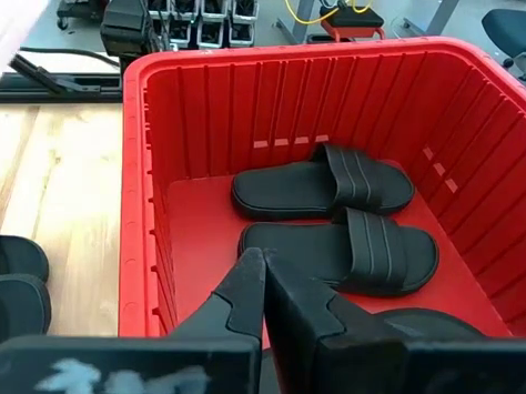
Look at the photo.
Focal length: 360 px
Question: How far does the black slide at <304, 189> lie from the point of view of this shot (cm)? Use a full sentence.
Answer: Along the camera's viewing axis, the black slide at <304, 189> is 52.2 centimeters out.

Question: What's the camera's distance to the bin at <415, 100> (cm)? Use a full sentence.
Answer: The bin at <415, 100> lies at roughly 51.8 centimeters from the camera.

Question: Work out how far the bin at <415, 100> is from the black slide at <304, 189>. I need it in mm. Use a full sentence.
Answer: distance from the bin at <415, 100> to the black slide at <304, 189> is roughly 206 millimeters

